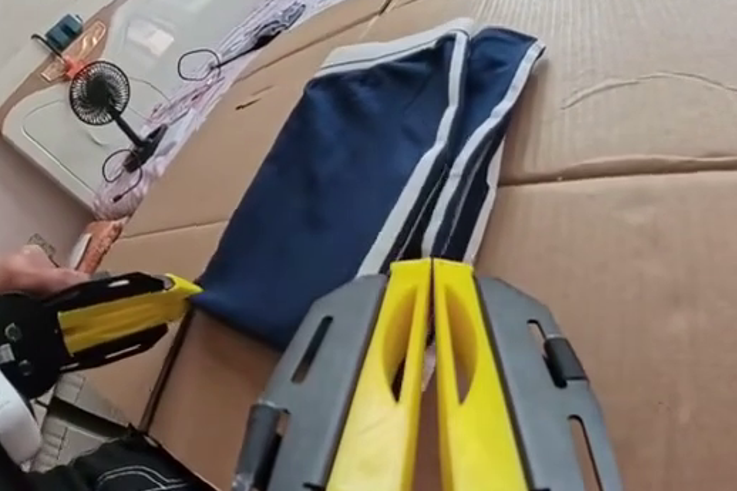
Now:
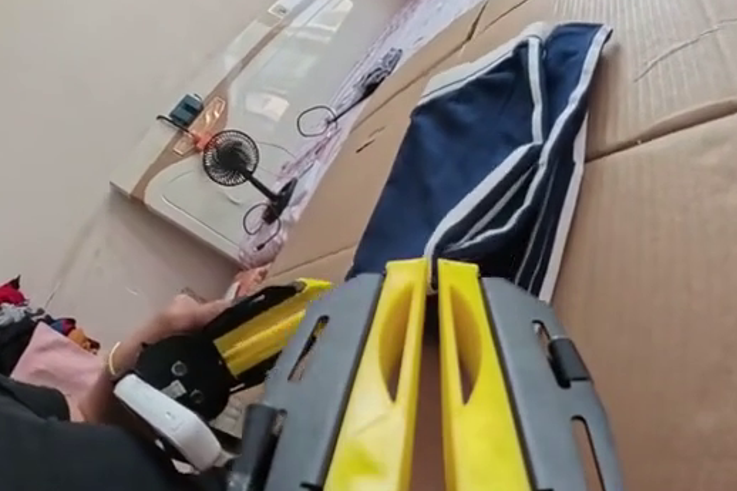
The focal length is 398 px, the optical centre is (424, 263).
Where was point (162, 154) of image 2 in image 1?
[29, 78]
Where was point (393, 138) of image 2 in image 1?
[280, 106]
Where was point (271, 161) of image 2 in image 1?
[142, 101]
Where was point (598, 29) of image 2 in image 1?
[531, 43]
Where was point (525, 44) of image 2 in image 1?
[451, 39]
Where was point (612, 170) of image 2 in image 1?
[526, 203]
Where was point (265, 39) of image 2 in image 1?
out of view
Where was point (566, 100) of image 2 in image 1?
[488, 113]
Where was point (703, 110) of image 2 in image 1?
[633, 162]
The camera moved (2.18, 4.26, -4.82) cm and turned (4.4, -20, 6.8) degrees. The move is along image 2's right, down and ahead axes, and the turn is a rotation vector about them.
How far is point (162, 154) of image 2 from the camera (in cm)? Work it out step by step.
Same point in image 1: (29, 78)
Lens distortion: too large to triangulate
Estimated depth ~ 183.3 cm
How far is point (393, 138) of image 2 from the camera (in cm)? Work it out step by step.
Same point in image 1: (280, 106)
Lens distortion: too large to triangulate
Estimated depth ~ 99.1 cm
